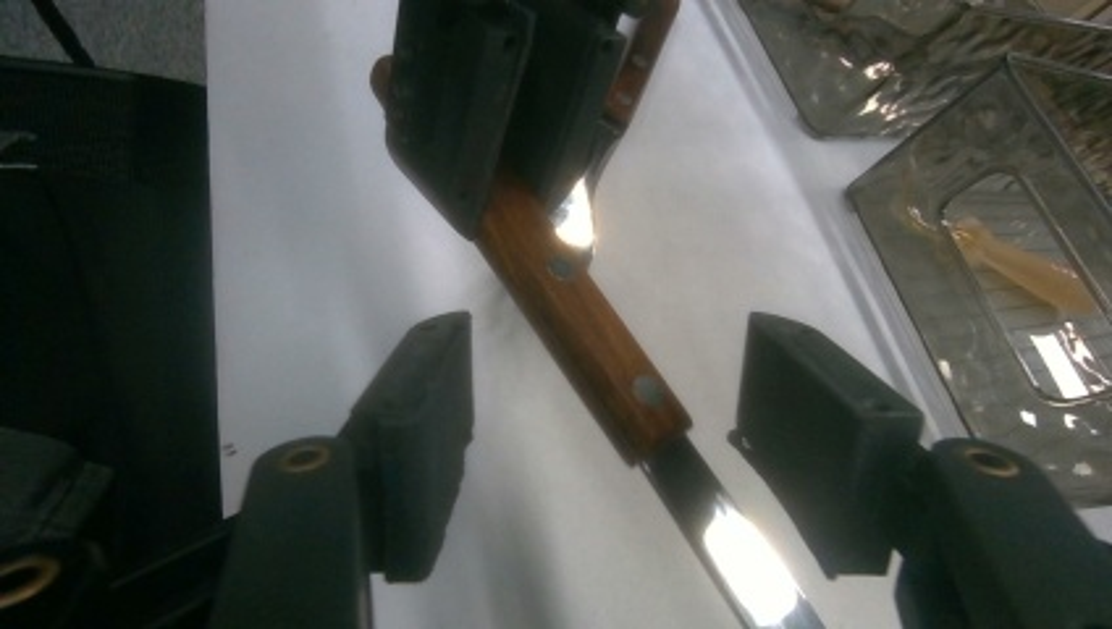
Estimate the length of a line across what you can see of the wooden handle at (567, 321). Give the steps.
Physical span ~ 1.4 cm
Endpoints: (543, 338), (603, 296)
Span in the image = sqrt((603 - 543)**2 + (338 - 296)**2) = 73 px
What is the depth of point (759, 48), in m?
0.29
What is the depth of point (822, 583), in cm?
17.0
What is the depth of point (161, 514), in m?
0.18
